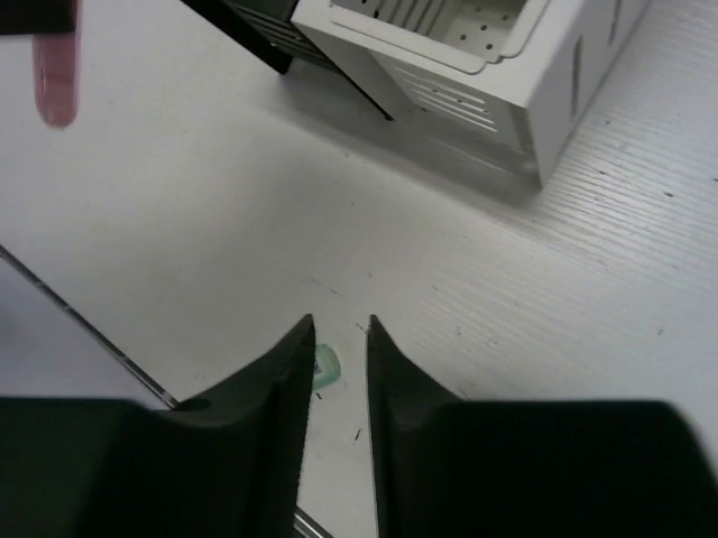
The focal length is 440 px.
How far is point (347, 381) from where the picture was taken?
12.17 inches

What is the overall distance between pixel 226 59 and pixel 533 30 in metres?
0.29

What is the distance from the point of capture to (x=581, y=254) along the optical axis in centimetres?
24.9

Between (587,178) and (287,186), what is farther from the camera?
(287,186)

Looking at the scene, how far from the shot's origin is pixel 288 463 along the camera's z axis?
10.7 centimetres

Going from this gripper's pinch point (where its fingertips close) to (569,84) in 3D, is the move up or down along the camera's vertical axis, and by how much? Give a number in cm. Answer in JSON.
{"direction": "up", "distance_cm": 9.3}

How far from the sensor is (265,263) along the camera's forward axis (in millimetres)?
340

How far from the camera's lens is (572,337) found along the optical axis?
0.25m

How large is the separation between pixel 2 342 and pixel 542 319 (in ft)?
1.82

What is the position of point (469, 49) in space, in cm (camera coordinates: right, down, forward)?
(6.4, -13.1, 25.3)

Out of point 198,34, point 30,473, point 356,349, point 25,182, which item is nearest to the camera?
point 30,473

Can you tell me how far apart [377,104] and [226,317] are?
202 millimetres

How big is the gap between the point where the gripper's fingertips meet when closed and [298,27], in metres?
0.13

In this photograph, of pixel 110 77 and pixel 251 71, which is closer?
pixel 251 71

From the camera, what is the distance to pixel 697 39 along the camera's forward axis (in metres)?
0.23

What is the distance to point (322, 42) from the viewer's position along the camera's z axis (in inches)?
7.54

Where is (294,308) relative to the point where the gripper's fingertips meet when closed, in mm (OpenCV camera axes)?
(-42, 8, 178)

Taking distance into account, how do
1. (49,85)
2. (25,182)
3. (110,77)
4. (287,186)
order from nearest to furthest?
(49,85), (287,186), (110,77), (25,182)

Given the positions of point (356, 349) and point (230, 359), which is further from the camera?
point (230, 359)

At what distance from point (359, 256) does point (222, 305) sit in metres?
0.13

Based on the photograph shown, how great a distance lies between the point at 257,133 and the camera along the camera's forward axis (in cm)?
34.5

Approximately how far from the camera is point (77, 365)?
42.9cm

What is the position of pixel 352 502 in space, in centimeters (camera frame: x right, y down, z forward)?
(-0.5, 15.9, 30.6)

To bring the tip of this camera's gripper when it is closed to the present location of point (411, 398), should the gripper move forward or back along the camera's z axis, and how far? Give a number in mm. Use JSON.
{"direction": "back", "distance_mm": 68}

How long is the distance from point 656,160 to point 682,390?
12.3cm

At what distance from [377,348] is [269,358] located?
0.093 ft

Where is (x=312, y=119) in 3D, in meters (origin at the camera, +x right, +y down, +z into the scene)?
(-0.035, -0.116, 0.325)
